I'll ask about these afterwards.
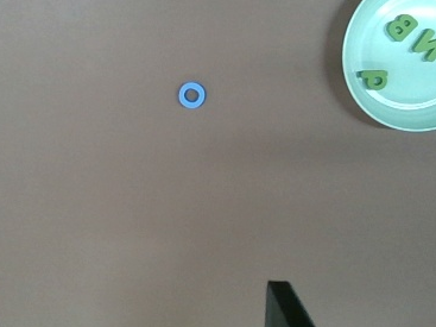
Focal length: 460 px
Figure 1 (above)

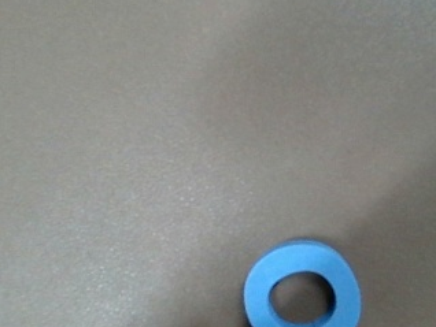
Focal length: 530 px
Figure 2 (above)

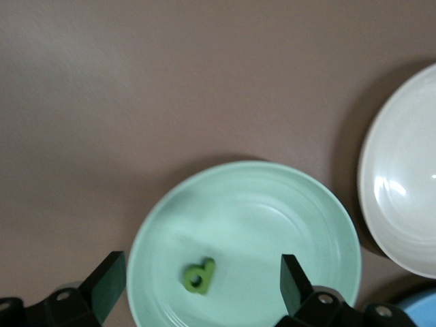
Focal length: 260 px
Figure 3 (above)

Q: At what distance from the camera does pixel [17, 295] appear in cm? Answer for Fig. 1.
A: Looking through the camera, pixel [17, 295] is about 64.9 cm away.
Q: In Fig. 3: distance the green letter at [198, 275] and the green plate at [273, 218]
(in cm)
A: The straight-line distance between the green letter at [198, 275] and the green plate at [273, 218] is 8.3 cm.
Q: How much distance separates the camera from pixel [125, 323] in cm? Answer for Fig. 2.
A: Pixel [125, 323] is at a depth of 16.0 cm.
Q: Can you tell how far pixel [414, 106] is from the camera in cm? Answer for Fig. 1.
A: The camera is separated from pixel [414, 106] by 60.5 cm.
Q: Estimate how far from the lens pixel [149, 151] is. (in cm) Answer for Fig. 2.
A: The range from the camera to pixel [149, 151] is 15.8 cm.
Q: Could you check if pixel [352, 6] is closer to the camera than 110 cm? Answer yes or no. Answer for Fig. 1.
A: Yes
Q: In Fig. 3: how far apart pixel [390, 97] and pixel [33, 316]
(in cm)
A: Pixel [33, 316] lies at a distance from pixel [390, 97] of about 27.2 cm.
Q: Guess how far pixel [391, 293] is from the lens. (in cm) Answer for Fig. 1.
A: By my estimate, pixel [391, 293] is 69.6 cm from the camera.
